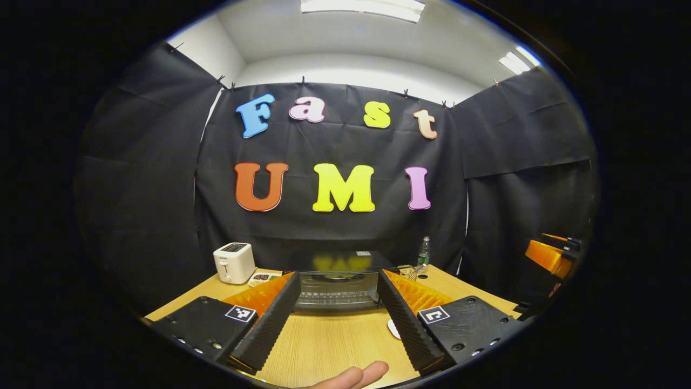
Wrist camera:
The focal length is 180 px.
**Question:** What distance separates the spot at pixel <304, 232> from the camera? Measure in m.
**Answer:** roughly 0.831 meters

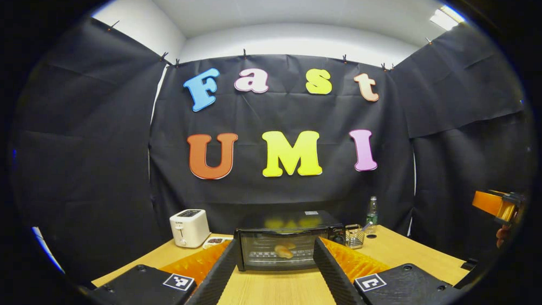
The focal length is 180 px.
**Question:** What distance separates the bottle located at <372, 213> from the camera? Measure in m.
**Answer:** roughly 0.642 meters

